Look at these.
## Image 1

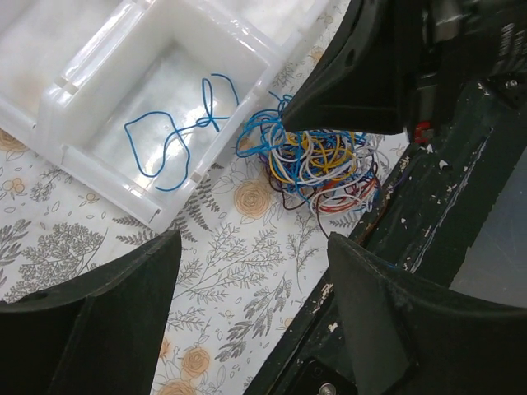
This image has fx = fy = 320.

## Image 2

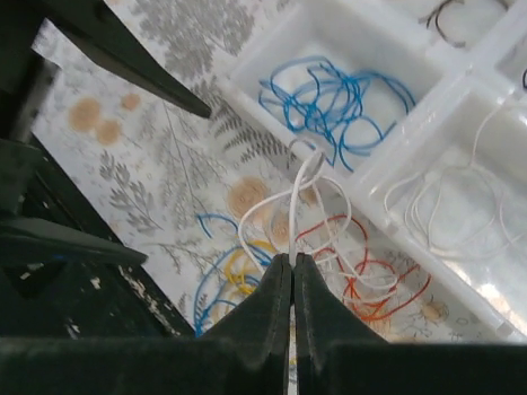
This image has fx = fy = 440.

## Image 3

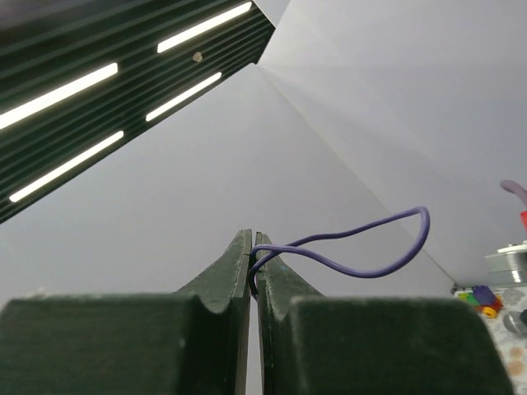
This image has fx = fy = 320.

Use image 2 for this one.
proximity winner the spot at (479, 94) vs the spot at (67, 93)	The spot at (479, 94).
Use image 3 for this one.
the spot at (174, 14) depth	288 cm.
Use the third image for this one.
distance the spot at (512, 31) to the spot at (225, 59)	395 cm.
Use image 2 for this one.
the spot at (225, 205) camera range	41 cm.
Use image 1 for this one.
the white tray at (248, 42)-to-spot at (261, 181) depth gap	8 cm.
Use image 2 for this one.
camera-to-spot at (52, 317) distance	44 cm.
